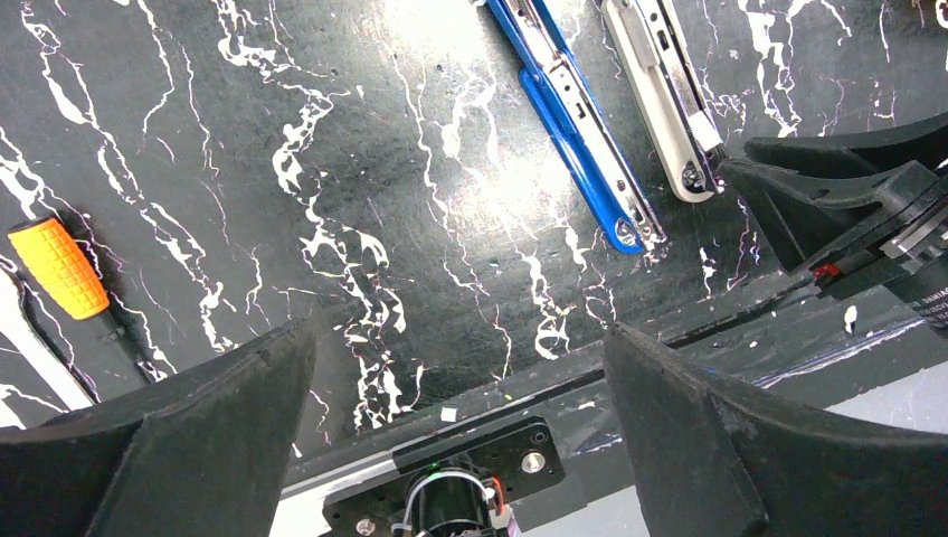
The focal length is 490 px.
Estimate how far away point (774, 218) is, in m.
0.277
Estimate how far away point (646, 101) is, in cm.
31.6
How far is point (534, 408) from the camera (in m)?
0.402
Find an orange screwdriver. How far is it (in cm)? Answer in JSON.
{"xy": [44, 245], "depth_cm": 27.9}
